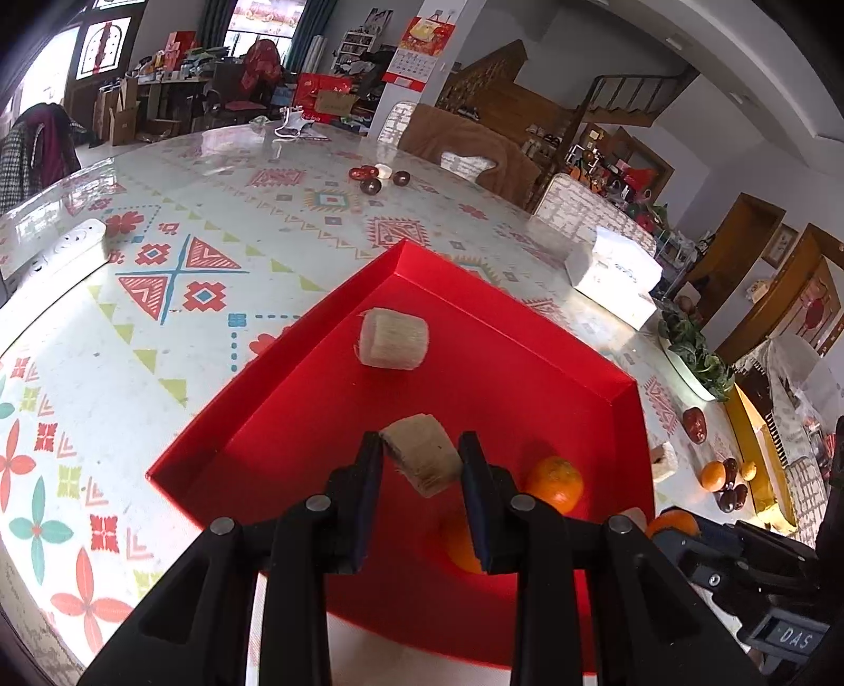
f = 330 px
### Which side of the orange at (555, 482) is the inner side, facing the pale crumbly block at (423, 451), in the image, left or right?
left

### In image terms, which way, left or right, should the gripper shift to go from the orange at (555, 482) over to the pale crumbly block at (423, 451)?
left

